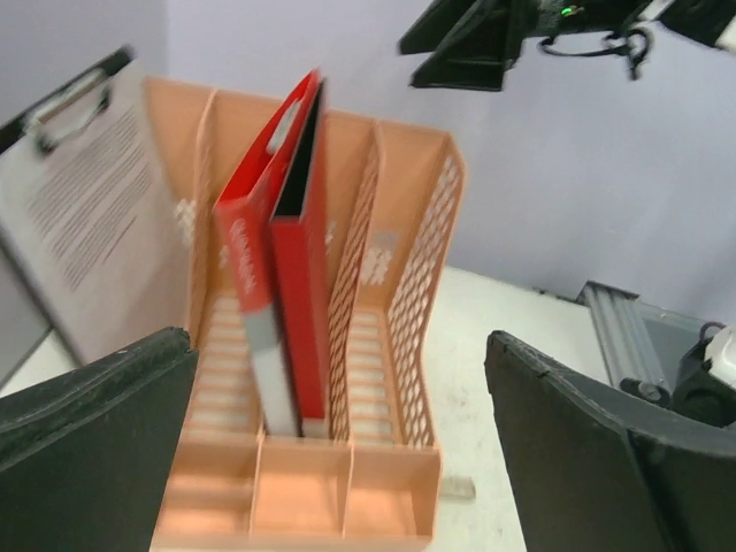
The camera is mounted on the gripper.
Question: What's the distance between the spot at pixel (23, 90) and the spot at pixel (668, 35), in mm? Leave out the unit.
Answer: 737

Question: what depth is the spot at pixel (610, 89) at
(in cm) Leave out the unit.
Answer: 68.2

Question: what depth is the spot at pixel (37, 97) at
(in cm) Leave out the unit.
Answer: 47.8

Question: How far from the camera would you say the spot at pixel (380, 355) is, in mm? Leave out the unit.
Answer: 629

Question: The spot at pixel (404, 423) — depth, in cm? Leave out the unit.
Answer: 54.1

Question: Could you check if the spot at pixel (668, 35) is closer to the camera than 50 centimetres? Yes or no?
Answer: no

